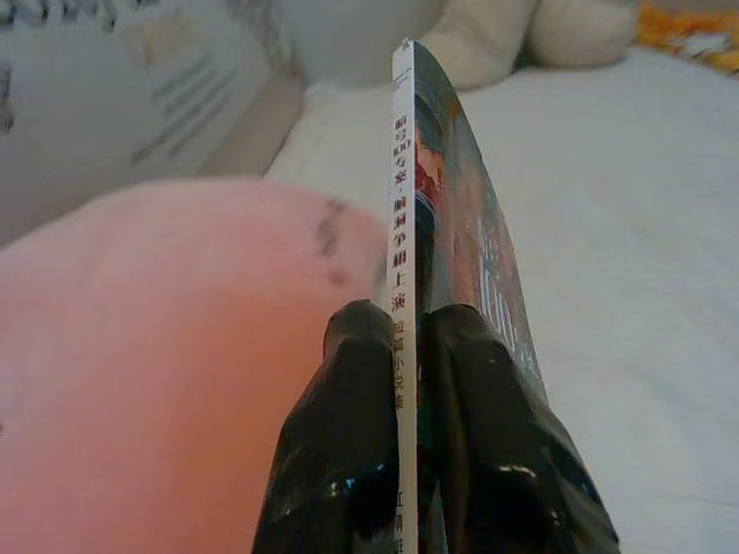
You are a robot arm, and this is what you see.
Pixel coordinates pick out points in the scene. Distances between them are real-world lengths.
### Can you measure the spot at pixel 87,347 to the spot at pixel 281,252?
Looks like 12.7 cm.

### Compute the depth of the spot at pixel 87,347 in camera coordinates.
Roughly 22.6 cm.

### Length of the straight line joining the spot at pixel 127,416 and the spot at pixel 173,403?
About 1.9 cm apart.

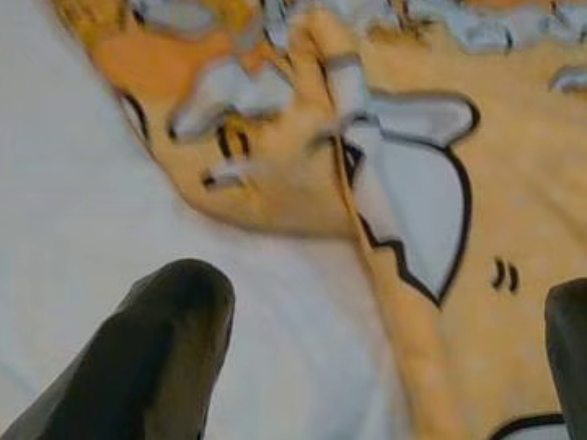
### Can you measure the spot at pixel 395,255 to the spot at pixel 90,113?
Looks like 24.7 cm.

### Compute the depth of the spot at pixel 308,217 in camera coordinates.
Roughly 37.3 cm.

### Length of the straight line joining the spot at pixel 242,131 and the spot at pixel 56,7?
About 27.1 cm apart.

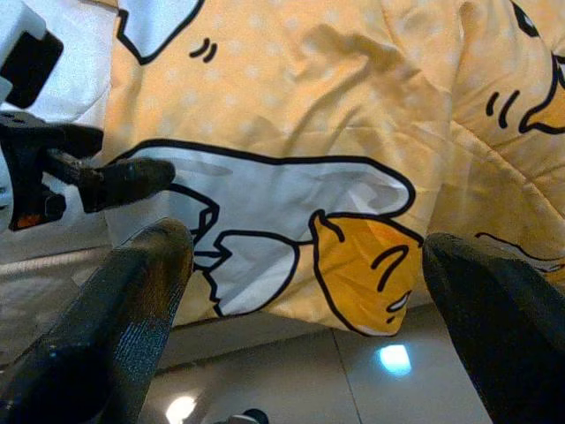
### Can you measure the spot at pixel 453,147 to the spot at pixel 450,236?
Looks like 23.7 cm.

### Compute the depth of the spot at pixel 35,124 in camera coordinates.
Roughly 18.7 cm.

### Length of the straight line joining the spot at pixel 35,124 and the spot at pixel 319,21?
About 20.7 cm apart.

